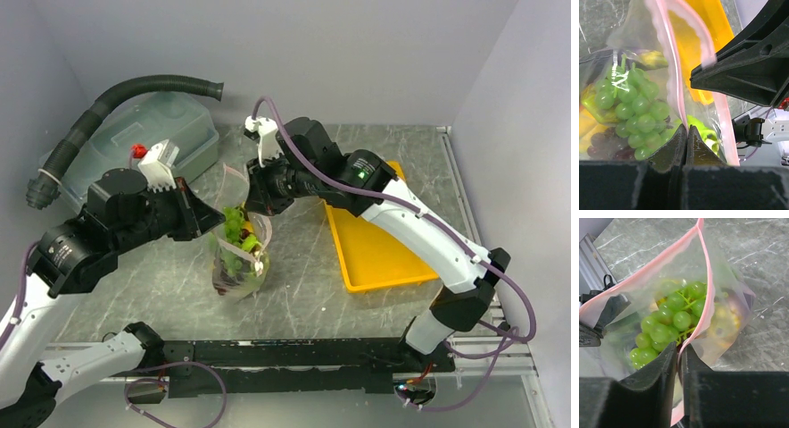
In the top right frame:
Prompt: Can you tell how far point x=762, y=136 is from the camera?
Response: It's roughly 53.8cm from the lens.

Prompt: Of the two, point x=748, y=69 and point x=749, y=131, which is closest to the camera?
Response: Point x=748, y=69, I think.

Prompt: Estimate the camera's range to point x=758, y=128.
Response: Looks like 55.3cm.

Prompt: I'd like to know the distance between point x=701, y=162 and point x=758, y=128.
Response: About 52.5cm apart.

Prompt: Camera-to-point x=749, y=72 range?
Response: Roughly 16.0cm from the viewpoint.

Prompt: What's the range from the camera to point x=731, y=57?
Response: I'd estimate 15.5cm.

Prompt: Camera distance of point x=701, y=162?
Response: 7.8cm.

